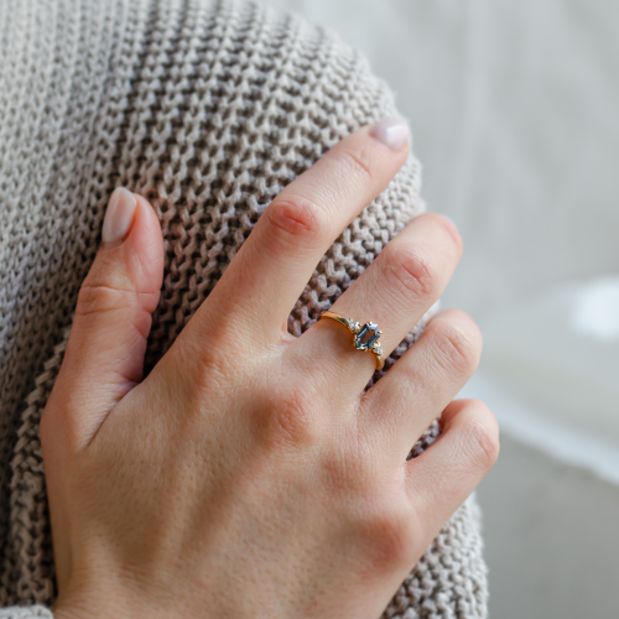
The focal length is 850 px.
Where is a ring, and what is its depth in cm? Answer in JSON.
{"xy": [362, 336], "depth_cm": 20.4}
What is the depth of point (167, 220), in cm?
21.5
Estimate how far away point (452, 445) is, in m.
0.216
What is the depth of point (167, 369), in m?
0.205
